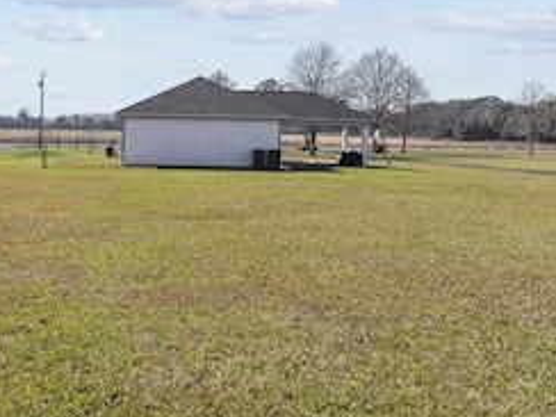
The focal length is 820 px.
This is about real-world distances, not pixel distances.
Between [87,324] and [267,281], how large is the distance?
249 centimetres

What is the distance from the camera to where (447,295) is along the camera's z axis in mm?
8045

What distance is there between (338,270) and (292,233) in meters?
3.15

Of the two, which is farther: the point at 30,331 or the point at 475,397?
the point at 30,331

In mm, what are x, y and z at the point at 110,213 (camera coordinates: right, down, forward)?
(-3033, 74, 14583)

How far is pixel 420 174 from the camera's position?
102ft

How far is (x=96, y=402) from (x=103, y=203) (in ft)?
39.0

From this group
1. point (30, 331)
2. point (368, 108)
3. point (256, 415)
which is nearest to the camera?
point (256, 415)

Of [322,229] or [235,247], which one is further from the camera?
[322,229]

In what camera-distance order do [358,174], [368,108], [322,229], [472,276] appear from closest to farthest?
[472,276] → [322,229] → [358,174] → [368,108]

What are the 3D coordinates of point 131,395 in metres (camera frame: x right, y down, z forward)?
(-0.88, 1.10, 4.88)

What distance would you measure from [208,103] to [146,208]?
788 inches

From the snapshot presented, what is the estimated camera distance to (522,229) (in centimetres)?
1349

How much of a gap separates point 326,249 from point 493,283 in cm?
266

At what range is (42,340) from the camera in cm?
595

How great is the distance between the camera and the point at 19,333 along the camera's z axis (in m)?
6.14

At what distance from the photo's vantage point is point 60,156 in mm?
46481

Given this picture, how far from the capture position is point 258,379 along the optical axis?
529cm

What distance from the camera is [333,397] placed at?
16.4 feet

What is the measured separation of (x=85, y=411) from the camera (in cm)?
460

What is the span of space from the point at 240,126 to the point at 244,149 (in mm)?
999

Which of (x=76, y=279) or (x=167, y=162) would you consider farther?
(x=167, y=162)

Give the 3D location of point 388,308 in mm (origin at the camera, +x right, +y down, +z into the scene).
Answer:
(964, 875, 7378)
